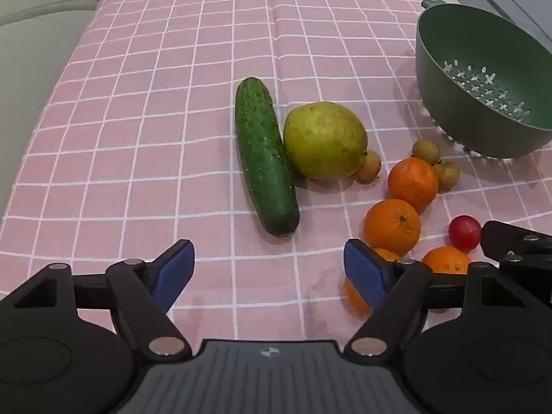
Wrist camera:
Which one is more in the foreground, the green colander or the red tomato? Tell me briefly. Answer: It's the red tomato.
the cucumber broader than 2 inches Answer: Nope.
